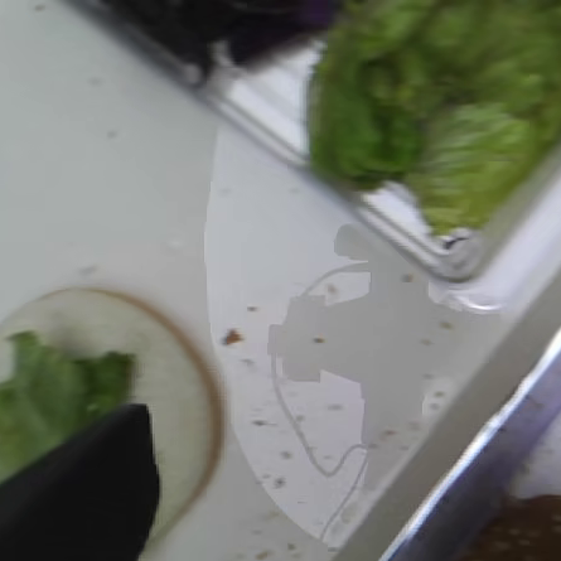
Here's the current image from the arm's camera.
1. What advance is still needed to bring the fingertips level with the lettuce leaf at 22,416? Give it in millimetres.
73
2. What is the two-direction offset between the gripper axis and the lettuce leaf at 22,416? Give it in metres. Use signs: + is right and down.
[-0.113, 0.040]
